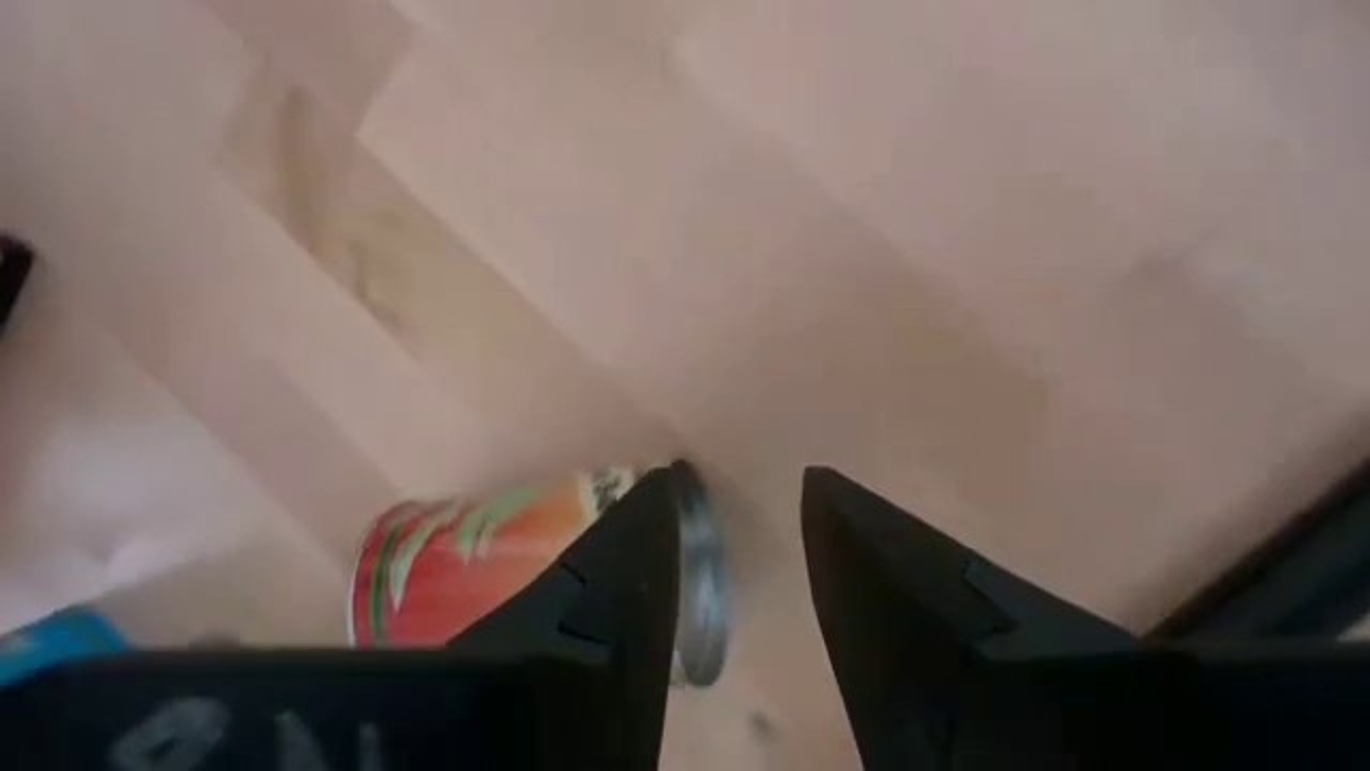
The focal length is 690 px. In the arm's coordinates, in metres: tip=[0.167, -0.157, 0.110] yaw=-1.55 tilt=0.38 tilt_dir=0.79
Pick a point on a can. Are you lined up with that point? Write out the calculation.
Can: pixel (454, 553)
Spot straight below the gripper: (817, 405)
Gap right in the image ≈ -0.098 m
Gap up in the image ≈ -0.039 m
Image right, in the arm's axes = (cos(yaw), sin(yaw)) = (cos(-1.55), sin(-1.55)) = (0.021, -1.000)
Image up, in the arm's axes = (-sin(yaw), cos(yaw)) = (1.000, 0.021)
Move = gap right × image right + gap up × image up = -0.098 × (0.021, -1.000) + (-0.039) × (1.000, 0.021) = (-0.041, 0.097) m
Goal = tip + move = (0.167, -0.157) + (-0.041, 0.097) = (0.126, -0.060) m
Length of the move = √((-0.041)² + 0.097²) = 0.105 m
Lined up (within 0.02 m)? 0.105 ≥ 0.02, so no
